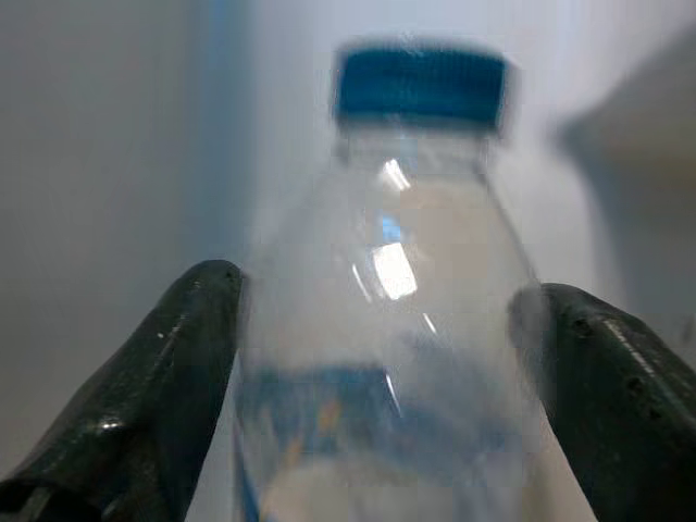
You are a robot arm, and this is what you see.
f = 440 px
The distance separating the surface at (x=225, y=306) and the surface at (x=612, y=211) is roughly four inches.
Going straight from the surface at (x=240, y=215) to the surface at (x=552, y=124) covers three inches.
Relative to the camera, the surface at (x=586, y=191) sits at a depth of four inches.
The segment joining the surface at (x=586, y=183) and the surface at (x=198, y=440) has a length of four inches.
